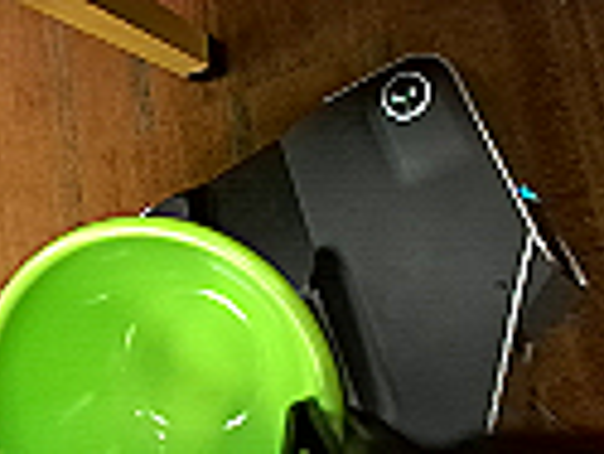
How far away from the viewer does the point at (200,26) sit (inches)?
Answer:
39.0
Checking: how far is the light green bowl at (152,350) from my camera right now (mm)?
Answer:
161
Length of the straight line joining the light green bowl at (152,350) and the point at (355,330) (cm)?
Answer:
35.9
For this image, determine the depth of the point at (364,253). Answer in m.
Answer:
0.518
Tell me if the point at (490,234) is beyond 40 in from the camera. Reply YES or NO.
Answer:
NO
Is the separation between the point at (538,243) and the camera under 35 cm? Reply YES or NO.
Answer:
NO
